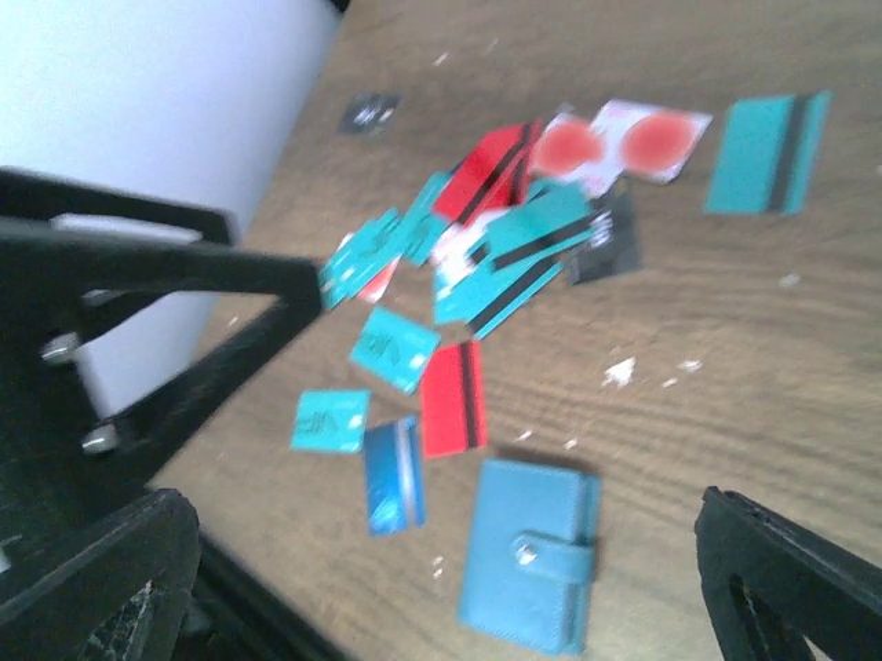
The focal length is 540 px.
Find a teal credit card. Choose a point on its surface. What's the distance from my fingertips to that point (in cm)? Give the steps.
Where the fingertips would meet: at (447, 524), depth ≈ 9.5 cm
Teal credit card: at (393, 347), depth ≈ 47.0 cm
Forward = object depth − fingertip depth = 47.0 − 9.5 = 37.5 cm
Right of the fingertips ≈ -4.1 cm
Down from the fingertips ≈ -1.9 cm
Straight-line distance = √(forward² + right² + down²) = √(37.5² + (-4.1)² + (-1.9)²) = 37.8 cm
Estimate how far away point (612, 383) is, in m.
0.354
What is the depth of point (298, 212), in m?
0.619
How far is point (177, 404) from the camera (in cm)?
12.5
